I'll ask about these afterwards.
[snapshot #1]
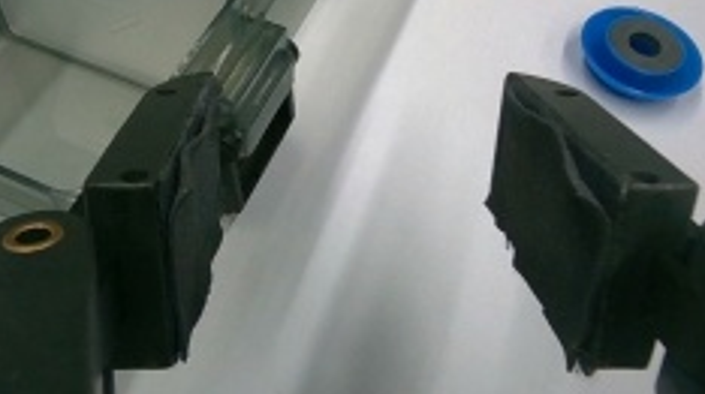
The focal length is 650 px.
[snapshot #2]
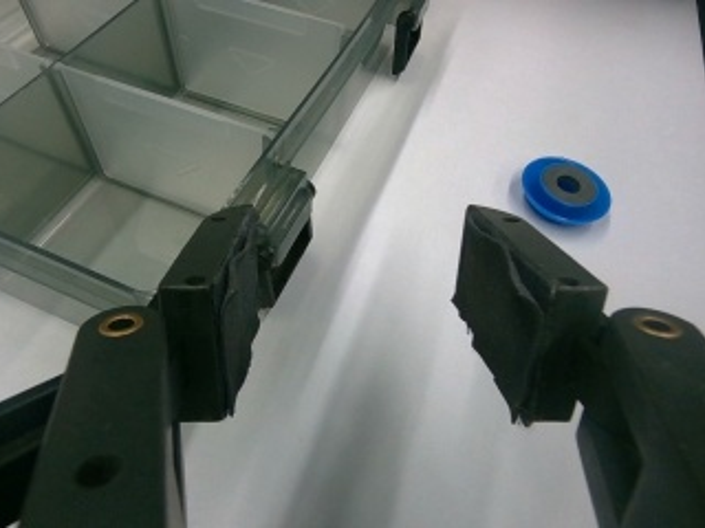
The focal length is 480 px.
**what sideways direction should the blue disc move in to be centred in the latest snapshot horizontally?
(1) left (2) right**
(1) left

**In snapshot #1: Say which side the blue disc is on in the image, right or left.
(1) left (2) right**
(2) right

